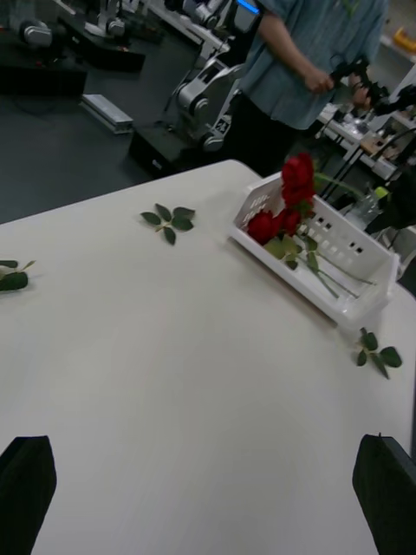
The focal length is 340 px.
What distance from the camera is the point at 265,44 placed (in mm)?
1271

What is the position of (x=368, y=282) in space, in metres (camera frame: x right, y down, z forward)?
(0.391, 0.011, 0.813)

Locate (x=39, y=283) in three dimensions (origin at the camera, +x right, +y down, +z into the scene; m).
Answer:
(-0.236, 0.008, 0.479)

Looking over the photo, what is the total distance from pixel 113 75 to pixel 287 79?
2635 mm

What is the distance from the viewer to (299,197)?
811mm

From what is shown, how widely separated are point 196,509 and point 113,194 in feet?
1.86

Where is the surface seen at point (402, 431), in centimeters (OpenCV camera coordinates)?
(34.6, 27.1, 59.2)

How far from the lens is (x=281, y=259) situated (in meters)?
0.77

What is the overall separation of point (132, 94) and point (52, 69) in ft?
3.19

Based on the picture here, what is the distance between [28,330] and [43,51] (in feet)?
8.85

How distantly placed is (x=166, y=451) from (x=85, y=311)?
0.708 ft

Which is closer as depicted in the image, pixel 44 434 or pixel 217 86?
pixel 44 434

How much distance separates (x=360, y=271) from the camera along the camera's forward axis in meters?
0.88

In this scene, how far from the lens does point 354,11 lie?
3.941ft

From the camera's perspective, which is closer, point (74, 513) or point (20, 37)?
point (74, 513)

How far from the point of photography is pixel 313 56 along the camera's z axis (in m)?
1.29

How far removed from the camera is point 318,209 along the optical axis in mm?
884

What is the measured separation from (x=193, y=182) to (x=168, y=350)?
1.723 feet

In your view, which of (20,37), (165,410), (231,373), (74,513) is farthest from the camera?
(20,37)

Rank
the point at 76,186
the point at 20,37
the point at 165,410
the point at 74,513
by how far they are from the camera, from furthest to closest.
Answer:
the point at 20,37, the point at 76,186, the point at 165,410, the point at 74,513

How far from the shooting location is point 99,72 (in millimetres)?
3209

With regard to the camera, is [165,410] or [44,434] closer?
[44,434]

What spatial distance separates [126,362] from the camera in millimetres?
455
